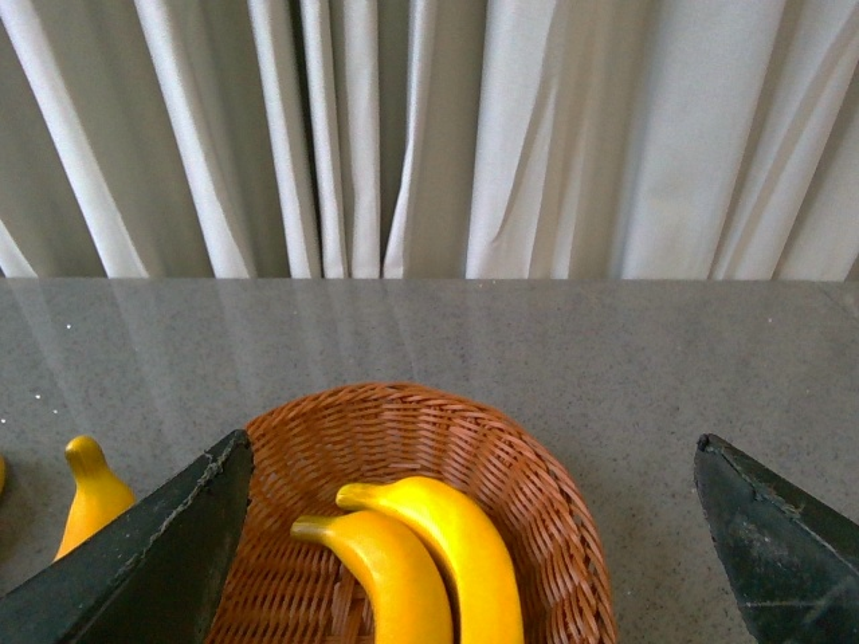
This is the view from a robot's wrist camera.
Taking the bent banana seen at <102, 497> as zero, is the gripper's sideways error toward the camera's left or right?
right
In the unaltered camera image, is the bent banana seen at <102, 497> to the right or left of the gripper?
left
